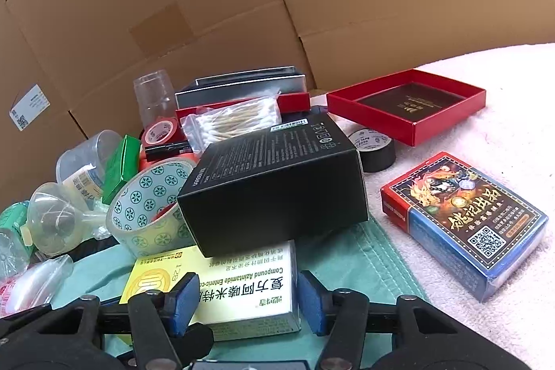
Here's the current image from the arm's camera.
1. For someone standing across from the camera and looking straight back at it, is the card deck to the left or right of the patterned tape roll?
left
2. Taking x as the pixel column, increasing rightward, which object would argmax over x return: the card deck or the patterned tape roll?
the card deck
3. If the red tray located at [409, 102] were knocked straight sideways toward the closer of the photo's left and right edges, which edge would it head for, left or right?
right
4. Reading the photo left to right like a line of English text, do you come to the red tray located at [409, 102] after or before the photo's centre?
after
